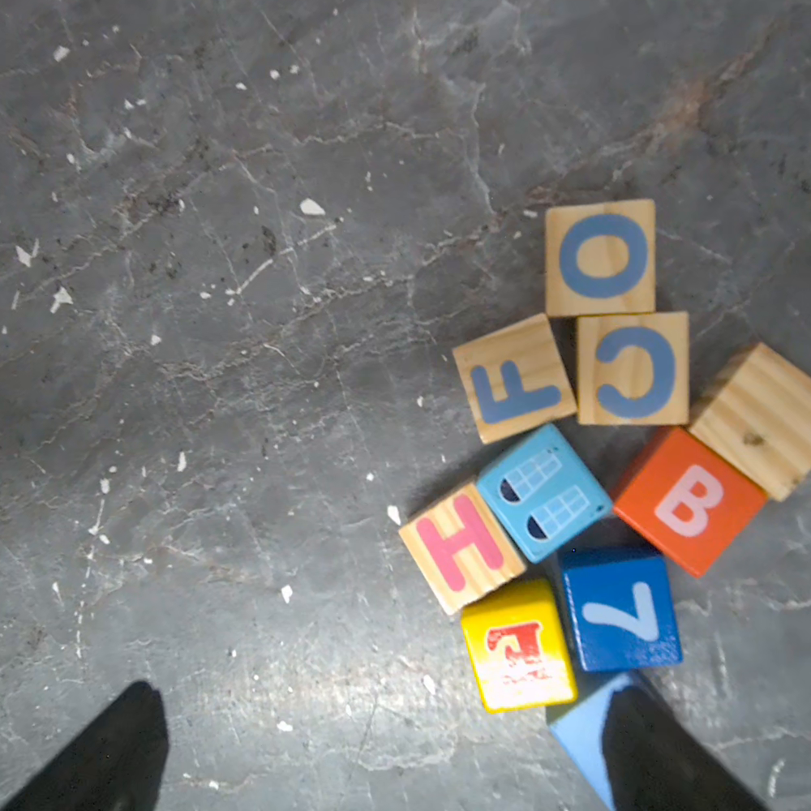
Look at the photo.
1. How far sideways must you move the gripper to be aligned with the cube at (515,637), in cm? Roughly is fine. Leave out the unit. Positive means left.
-4
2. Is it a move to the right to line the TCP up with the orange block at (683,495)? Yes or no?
yes
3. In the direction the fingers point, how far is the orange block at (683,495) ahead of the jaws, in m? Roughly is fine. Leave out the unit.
0.06
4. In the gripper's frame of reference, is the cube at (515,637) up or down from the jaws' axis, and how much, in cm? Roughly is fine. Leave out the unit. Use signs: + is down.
5
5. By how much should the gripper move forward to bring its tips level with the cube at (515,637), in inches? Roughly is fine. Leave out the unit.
2
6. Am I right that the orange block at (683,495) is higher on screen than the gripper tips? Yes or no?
yes
